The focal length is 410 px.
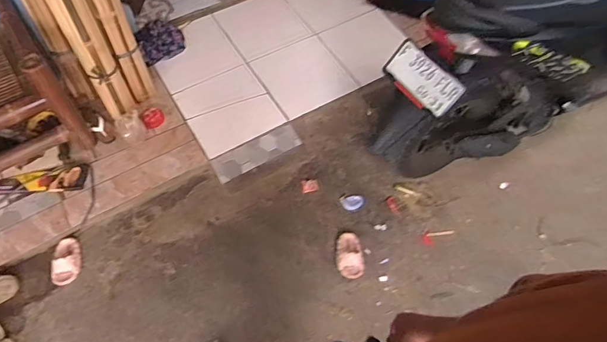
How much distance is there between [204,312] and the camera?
1.519 metres

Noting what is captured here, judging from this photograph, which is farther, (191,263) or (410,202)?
(410,202)

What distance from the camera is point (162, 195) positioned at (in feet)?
5.761

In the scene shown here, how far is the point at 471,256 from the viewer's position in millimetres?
1770

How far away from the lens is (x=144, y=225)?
66.57 inches

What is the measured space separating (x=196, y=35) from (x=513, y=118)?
1.588 m

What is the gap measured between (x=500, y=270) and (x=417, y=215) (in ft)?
1.322

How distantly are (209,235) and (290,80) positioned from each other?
3.027 feet

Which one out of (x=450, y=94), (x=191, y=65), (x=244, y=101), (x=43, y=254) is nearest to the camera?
(x=450, y=94)

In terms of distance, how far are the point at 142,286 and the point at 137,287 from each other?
0.018 meters

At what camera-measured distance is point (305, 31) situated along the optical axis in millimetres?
2257

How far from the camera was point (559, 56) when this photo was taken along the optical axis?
4.370ft

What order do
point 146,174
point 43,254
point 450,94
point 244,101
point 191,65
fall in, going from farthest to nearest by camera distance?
point 191,65 → point 244,101 → point 146,174 → point 43,254 → point 450,94

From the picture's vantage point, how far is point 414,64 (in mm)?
1407

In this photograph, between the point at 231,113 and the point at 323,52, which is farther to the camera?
the point at 323,52

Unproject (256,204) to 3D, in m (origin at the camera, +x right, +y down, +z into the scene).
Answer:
(-0.206, 0.144, 1.784)

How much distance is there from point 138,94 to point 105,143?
10.73 inches

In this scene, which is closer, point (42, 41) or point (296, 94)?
point (42, 41)

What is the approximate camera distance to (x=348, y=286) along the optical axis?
163.1 cm

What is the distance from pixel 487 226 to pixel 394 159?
537 millimetres

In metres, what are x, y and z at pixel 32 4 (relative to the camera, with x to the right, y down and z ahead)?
(-1.039, -0.637, 1.529)

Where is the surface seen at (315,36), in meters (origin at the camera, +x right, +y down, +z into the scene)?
(0.061, -0.714, 2.221)

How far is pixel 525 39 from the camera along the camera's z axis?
1.244 metres
